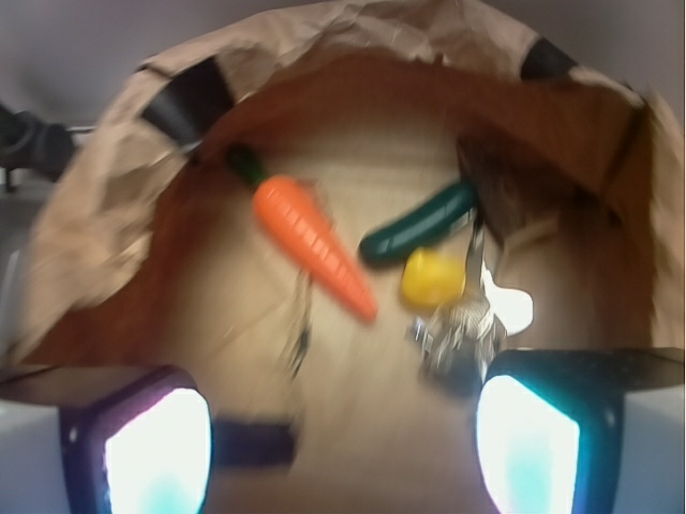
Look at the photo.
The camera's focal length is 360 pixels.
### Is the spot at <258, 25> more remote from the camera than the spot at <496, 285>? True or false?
false

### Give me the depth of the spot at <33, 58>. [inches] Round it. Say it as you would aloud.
nine inches

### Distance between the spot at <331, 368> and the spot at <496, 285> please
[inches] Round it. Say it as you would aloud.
four inches

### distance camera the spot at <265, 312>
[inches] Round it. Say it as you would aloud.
eight inches

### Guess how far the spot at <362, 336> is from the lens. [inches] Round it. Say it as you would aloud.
eight inches

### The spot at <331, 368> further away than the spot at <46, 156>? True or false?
false

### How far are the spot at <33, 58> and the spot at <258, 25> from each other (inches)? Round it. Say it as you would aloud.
eight inches

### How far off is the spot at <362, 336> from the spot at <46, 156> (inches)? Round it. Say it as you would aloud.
eleven inches

